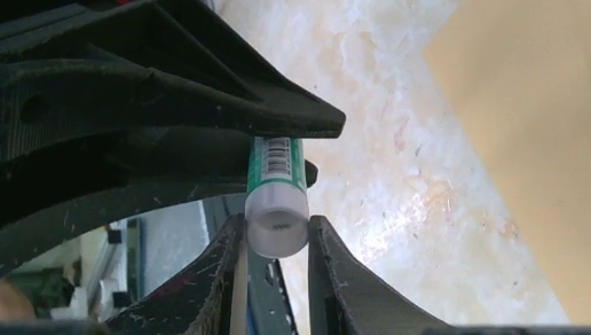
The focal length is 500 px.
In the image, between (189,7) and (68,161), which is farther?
(189,7)

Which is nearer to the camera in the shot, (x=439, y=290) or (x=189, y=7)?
(x=189, y=7)

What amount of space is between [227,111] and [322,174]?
211mm

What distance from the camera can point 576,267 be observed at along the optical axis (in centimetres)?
19.7

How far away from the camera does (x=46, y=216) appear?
0.137 m

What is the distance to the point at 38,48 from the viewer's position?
11.4 cm

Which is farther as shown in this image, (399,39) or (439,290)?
(399,39)

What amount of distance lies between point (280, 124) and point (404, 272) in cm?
15.3

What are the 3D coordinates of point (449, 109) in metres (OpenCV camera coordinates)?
(0.080, -0.030, 0.257)

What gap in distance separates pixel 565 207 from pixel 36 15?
7.84 inches

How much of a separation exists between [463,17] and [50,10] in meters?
0.196

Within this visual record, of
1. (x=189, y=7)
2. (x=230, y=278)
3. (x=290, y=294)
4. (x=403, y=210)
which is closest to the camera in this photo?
(x=230, y=278)

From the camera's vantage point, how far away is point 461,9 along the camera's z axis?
251 mm

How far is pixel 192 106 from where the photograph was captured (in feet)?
0.481

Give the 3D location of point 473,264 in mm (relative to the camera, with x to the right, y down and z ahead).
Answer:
(86, 47, 241)

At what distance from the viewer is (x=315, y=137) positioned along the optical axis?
0.585 ft

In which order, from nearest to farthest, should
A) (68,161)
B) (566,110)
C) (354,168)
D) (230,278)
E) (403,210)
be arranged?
(230,278) → (68,161) → (566,110) → (403,210) → (354,168)

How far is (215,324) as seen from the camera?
2.83 inches

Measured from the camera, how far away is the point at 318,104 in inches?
7.28

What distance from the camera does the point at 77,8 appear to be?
0.136 meters

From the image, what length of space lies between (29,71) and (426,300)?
0.740 feet

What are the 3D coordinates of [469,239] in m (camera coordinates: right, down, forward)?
(0.085, 0.035, 0.244)
